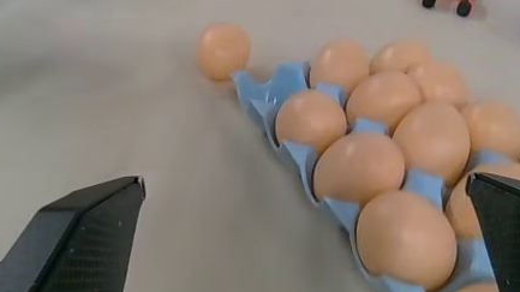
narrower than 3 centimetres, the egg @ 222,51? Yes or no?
no
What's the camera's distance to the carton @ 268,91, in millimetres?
approximately 318 millimetres
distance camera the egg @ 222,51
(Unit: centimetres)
approximately 34.1 centimetres
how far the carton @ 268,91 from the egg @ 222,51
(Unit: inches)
approximately 2.0 inches
